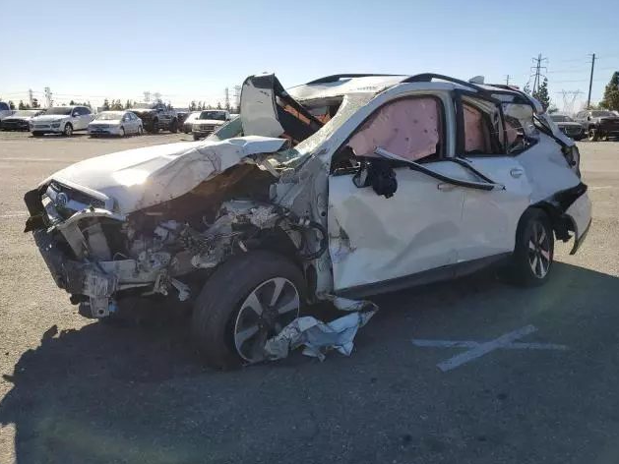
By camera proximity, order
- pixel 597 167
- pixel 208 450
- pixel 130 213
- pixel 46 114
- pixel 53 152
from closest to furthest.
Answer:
pixel 208 450 < pixel 130 213 < pixel 597 167 < pixel 53 152 < pixel 46 114

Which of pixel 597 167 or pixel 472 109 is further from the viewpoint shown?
pixel 597 167

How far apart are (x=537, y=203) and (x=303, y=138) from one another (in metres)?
2.36

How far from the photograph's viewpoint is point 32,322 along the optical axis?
4.40 metres

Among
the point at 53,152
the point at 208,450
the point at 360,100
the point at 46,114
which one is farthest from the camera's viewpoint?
the point at 46,114

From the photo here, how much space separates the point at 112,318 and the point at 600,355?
3.60m

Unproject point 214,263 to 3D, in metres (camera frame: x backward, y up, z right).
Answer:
(-3.65, -0.20, -0.61)

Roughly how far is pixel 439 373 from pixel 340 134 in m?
1.75

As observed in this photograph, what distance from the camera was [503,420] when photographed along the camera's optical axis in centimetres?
319

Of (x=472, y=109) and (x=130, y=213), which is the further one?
(x=472, y=109)

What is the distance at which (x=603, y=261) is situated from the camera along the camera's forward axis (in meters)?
6.49

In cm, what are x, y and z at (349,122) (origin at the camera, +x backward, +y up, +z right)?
(-407, 78, 29)

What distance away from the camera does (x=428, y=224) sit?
4402 millimetres

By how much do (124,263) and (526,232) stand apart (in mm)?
3589

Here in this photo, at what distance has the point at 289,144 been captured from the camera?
14.5 ft

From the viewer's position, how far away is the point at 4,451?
281cm

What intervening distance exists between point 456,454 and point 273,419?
990 mm

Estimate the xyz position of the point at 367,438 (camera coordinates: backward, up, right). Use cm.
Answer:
(-299, -108, 30)

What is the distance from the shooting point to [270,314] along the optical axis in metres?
3.76

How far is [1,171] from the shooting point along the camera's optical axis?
514 inches

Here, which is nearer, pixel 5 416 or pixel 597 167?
pixel 5 416

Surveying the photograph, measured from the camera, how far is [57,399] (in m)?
3.33

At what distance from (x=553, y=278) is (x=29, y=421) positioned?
16.1ft
